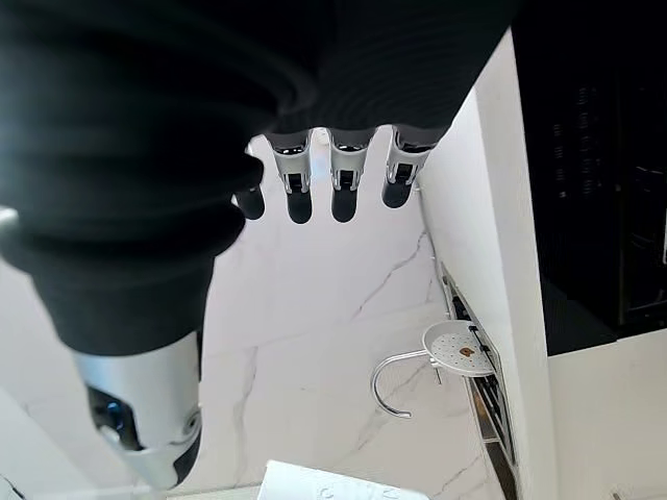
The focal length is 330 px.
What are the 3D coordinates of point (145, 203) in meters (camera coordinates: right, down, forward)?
(-0.026, -0.010, 0.050)

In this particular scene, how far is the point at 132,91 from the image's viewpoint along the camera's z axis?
0.147ft

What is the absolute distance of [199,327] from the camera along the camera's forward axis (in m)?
0.070

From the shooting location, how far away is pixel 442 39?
63 mm

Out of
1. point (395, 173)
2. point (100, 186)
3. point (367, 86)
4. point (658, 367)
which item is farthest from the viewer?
point (658, 367)

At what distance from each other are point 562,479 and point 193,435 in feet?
2.715

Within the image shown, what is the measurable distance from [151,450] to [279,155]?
126 millimetres

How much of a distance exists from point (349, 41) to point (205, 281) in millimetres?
54

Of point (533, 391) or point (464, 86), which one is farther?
point (533, 391)

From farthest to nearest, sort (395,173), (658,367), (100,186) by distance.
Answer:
(658,367) → (395,173) → (100,186)

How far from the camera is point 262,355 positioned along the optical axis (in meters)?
1.073

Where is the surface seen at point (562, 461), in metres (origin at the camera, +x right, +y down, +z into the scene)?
(0.452, 0.361, 0.602)

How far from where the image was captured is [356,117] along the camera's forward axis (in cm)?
9.0

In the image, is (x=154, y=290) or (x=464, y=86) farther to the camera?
(x=464, y=86)

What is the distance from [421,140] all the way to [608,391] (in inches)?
24.61

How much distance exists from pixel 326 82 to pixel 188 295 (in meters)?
0.055

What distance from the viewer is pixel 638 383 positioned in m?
0.501

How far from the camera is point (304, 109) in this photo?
0.082 meters

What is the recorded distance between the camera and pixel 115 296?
0.053 m

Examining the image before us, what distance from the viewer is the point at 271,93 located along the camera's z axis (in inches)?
2.40

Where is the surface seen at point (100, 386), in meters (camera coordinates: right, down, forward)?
(-0.040, 0.022, 0.060)

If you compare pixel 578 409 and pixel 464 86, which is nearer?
pixel 464 86

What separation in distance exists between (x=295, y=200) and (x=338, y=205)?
2.9cm
